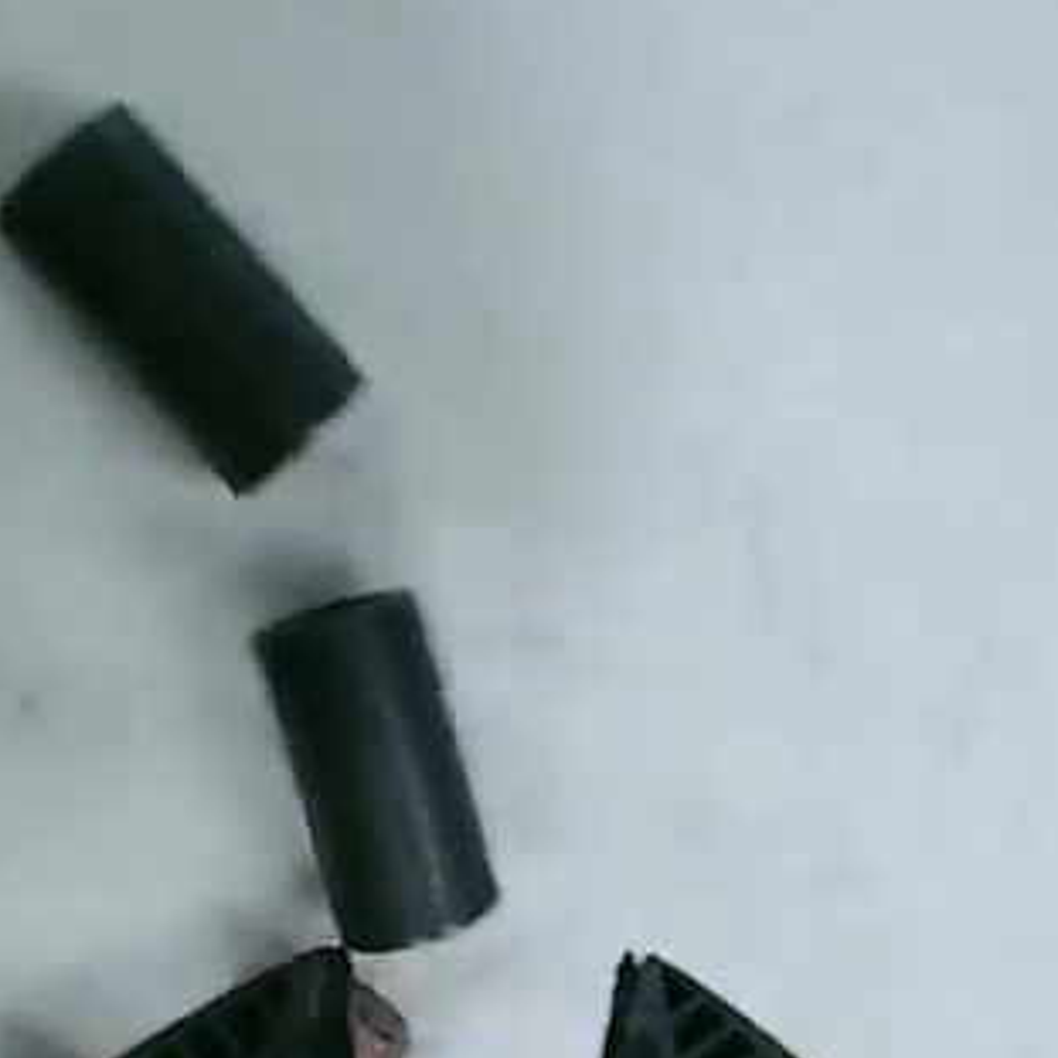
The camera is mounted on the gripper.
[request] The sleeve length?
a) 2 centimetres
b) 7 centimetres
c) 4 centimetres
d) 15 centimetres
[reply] c) 4 centimetres
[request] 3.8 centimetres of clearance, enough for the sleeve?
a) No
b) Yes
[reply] b) Yes
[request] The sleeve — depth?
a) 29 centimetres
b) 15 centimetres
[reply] b) 15 centimetres
